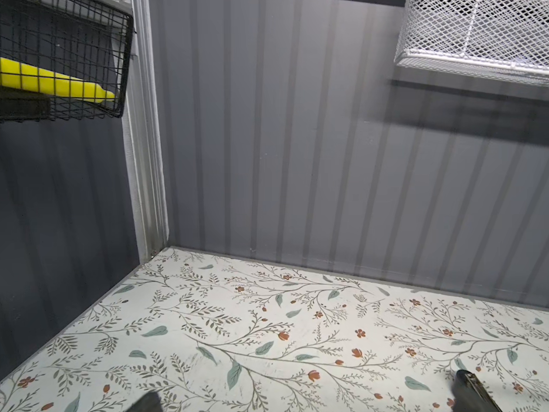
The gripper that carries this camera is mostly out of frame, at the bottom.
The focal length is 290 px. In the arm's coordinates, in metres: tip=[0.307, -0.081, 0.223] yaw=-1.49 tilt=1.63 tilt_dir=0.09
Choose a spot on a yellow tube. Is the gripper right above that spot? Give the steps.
Yellow tube: at (38, 77)
Spot straight below the gripper: below the picture
Error right in the picture ≈ -0.196 m
Error up in the picture ≈ 0.166 m
Picture right, in the arm's axes = (cos(yaw), sin(yaw)) = (cos(-1.49), sin(-1.49)) = (0.081, -0.997)
Picture up, in the arm's axes = (-sin(yaw), cos(yaw)) = (0.997, 0.081)
Move = error right × picture right + error up × picture up = -0.196 × (0.081, -0.997) + 0.166 × (0.997, 0.081) = (0.150, 0.209) m
Goal = tip + move = (0.307, -0.081) + (0.150, 0.209) = (0.457, 0.128) m
Length of the move = √(0.150² + 0.209²) = 0.257 m
Lined up (within 0.02 m)? 0.257 ≥ 0.02, so no
